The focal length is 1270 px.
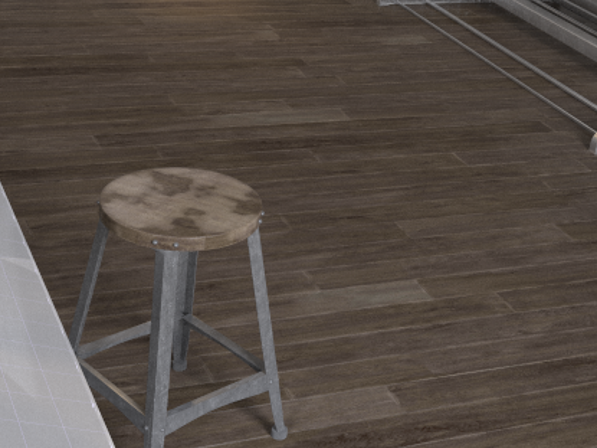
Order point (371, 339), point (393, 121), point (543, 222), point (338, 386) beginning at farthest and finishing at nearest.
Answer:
point (393, 121) → point (543, 222) → point (371, 339) → point (338, 386)

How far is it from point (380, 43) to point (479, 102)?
0.69m

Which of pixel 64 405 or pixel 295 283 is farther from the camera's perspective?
pixel 295 283

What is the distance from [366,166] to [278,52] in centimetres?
111

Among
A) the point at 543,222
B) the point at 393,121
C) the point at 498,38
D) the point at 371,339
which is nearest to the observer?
the point at 371,339

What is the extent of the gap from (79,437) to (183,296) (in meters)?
1.23

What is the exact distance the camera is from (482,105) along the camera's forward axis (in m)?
4.63

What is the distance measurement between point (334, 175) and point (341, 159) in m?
0.14

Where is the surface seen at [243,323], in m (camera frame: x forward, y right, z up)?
(3.08, -0.13, -0.24)

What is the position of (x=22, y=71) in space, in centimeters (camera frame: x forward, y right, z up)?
(450, -98, 54)

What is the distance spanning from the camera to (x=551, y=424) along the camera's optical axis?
9.24ft

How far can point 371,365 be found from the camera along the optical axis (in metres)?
2.97

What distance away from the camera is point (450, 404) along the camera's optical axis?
112 inches

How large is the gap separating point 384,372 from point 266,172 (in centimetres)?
112

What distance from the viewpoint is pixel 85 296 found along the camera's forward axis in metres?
2.54

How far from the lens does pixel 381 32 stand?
534 centimetres

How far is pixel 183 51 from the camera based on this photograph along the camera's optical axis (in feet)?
16.0

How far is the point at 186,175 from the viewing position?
8.41 feet

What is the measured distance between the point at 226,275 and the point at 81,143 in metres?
0.93

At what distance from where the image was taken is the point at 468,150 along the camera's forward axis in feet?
13.9

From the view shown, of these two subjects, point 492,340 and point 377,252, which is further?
point 377,252

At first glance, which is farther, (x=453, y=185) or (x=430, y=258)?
(x=453, y=185)

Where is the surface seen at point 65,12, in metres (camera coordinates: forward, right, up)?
(5.18, -0.95, 0.86)
